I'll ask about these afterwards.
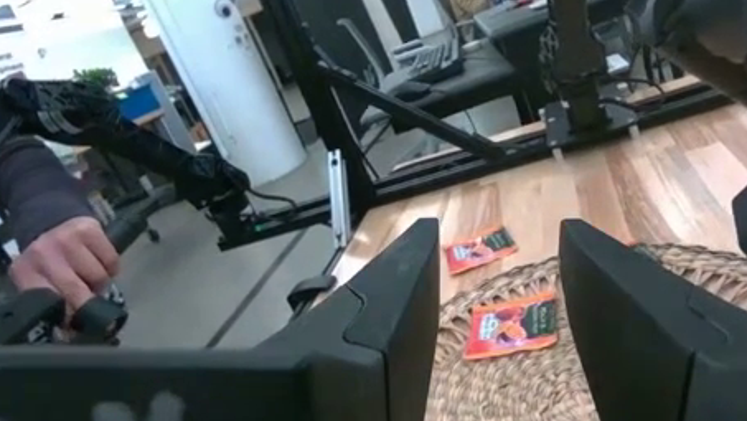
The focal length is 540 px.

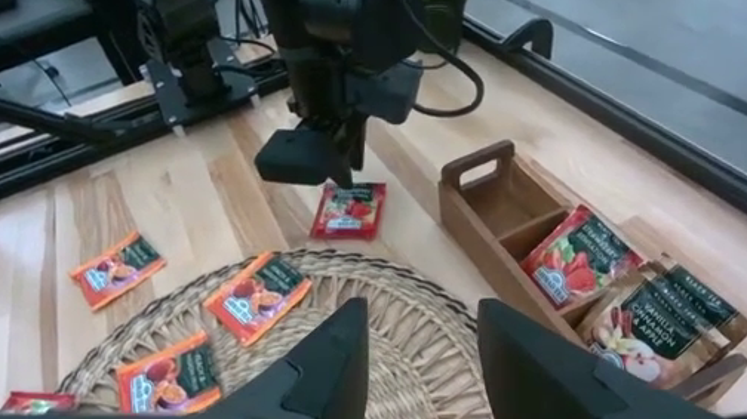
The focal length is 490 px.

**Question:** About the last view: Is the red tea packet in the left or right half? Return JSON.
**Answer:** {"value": "left"}

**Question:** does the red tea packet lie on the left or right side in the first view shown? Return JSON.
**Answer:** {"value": "right"}

